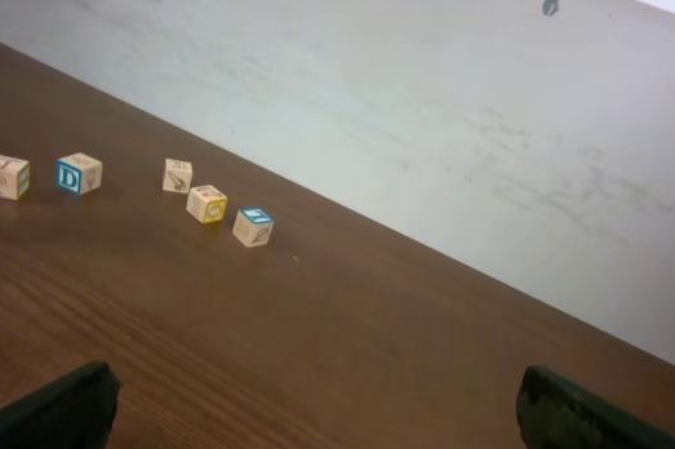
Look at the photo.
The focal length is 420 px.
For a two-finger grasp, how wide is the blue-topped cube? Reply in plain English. 3.9cm, roughly.
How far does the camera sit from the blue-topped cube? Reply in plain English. That's 45.0cm.
